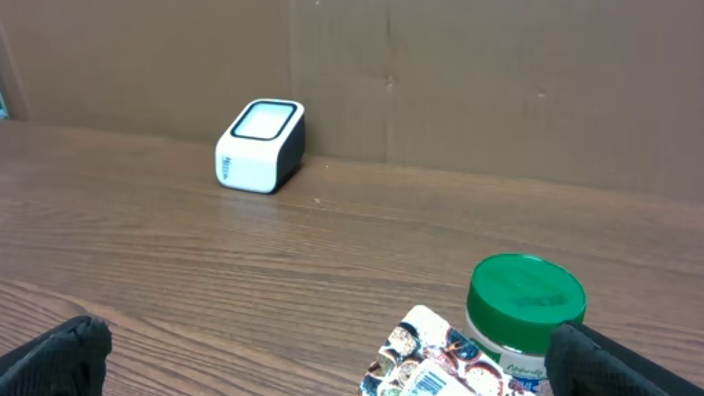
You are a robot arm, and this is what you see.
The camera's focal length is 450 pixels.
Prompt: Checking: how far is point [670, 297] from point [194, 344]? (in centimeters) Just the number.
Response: 40.1

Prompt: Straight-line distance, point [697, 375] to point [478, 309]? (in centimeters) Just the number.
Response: 18.2

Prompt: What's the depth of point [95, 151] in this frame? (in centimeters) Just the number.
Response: 71.0

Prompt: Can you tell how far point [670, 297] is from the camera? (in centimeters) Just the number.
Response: 39.7

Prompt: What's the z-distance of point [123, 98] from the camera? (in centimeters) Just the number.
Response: 77.9

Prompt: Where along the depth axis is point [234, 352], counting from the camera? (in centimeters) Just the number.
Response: 33.9

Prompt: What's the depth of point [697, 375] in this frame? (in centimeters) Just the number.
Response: 32.3

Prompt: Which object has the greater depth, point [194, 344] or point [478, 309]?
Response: point [194, 344]

